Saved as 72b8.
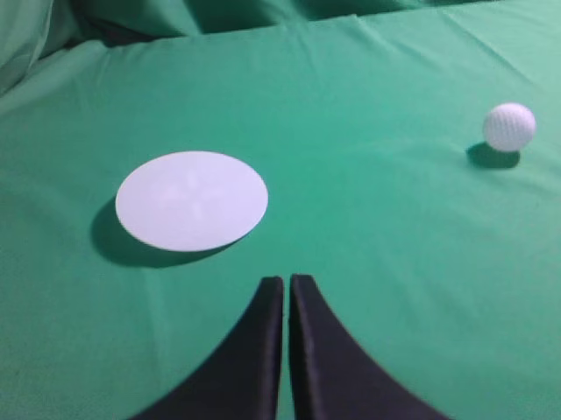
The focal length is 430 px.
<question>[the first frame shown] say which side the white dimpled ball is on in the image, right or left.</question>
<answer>right</answer>
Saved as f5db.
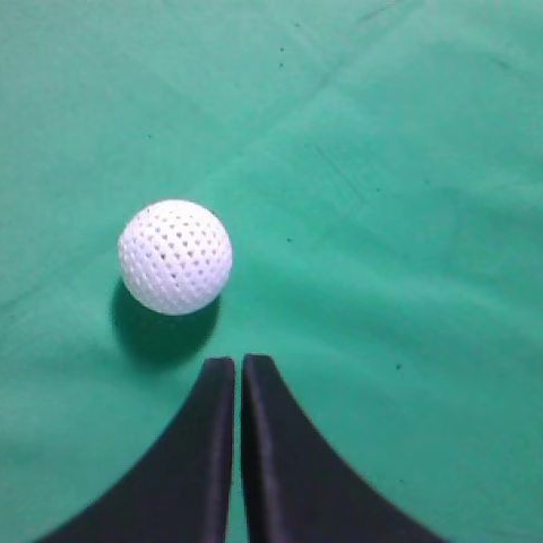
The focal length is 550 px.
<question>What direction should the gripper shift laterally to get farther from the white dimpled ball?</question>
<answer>right</answer>
